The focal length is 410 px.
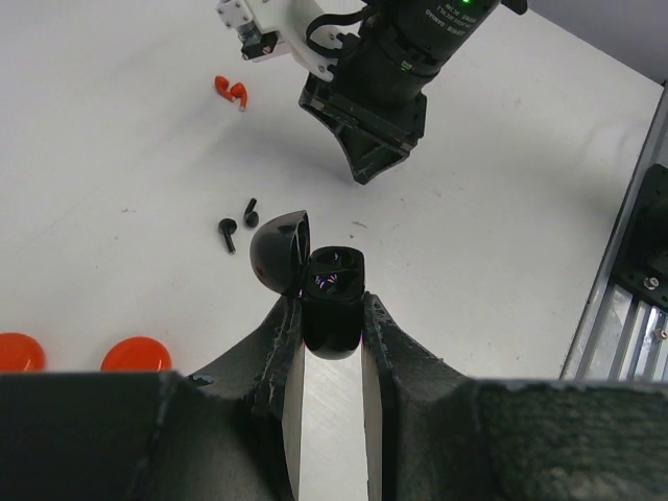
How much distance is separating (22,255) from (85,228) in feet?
0.17

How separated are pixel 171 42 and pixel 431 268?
382mm

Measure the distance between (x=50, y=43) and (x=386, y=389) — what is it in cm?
53.6

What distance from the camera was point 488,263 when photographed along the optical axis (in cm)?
41.2

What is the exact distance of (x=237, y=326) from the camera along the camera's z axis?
1.122ft

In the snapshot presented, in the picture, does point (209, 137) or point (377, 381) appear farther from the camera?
point (209, 137)

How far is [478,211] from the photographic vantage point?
43.7cm

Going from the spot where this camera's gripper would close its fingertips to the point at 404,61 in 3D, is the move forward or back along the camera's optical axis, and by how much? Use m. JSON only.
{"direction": "forward", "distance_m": 0.123}

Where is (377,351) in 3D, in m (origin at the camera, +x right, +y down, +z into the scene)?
(0.010, 0.022, 0.092)

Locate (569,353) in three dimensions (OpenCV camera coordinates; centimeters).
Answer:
(22.5, 9.4, 38.8)

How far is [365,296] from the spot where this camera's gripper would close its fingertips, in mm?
16

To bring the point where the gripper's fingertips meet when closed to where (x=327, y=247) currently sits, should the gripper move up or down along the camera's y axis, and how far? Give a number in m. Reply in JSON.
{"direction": "up", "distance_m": 0.020}

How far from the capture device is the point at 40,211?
352 millimetres

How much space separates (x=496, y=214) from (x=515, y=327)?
124mm

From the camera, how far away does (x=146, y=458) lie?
3.2 centimetres

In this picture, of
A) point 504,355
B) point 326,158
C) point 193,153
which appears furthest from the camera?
point 326,158

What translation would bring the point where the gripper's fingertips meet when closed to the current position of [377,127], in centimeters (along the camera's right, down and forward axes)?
(3.3, -11.6, 16.5)

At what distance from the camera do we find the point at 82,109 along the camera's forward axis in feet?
1.32

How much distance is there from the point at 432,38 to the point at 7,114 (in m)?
0.40

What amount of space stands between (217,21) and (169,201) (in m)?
0.26

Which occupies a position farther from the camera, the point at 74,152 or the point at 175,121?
the point at 175,121

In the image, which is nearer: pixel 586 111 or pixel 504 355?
pixel 504 355

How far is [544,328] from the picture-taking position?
0.39 meters

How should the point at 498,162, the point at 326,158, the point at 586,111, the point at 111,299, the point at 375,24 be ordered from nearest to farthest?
the point at 375,24
the point at 111,299
the point at 326,158
the point at 498,162
the point at 586,111

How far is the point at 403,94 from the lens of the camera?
0.30m

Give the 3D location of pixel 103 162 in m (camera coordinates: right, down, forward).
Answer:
(-0.218, -0.087, 0.383)

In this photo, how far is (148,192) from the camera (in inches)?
14.87
